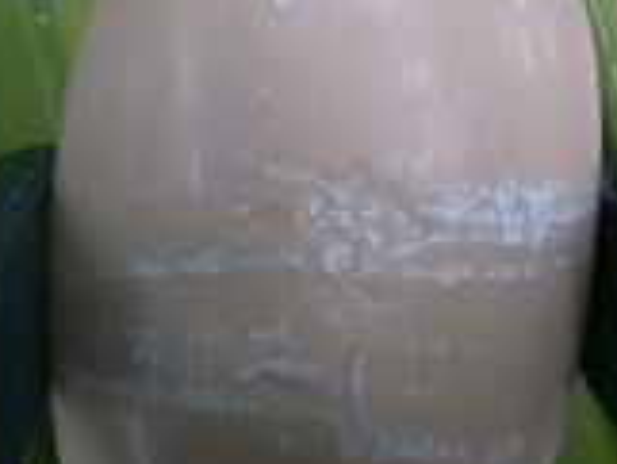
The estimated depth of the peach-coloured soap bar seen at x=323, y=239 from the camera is 0.077 m.
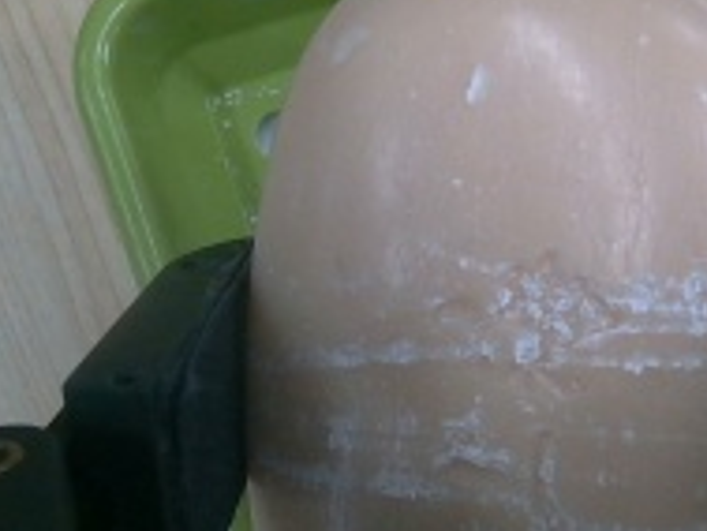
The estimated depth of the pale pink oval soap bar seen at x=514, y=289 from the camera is 0.076 m.
